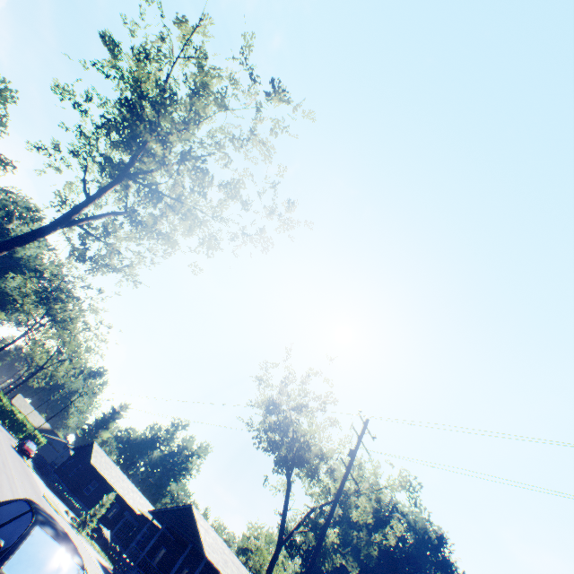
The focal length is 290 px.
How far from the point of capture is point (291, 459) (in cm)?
2527

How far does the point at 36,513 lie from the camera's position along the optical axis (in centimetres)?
504

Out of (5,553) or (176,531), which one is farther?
(176,531)

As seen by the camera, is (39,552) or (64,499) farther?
(64,499)

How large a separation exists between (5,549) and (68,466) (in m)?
54.6

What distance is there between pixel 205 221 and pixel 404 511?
48.6 metres

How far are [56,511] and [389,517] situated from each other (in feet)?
135

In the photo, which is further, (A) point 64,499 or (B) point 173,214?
(A) point 64,499

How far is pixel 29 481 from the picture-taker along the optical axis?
25516 mm

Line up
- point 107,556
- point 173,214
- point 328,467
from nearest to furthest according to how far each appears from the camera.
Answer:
point 173,214, point 328,467, point 107,556

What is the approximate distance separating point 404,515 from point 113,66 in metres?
58.9

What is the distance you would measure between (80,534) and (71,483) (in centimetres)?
1808

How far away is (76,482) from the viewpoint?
129 ft

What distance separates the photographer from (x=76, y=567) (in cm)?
492

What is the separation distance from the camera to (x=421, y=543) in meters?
37.7

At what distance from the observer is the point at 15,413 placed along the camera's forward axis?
59.2 m

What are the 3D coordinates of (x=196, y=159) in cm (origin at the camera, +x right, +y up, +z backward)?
(-487, 691, -1552)

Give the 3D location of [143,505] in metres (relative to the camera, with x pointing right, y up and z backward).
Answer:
(-23.06, -34.98, -45.97)

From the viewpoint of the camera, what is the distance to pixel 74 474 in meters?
40.3

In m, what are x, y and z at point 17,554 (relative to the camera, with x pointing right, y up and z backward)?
(-3.91, -3.88, -4.16)

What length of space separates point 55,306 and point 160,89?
167 feet

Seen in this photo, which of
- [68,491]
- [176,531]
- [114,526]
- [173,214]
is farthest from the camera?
[114,526]

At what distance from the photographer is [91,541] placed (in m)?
27.3
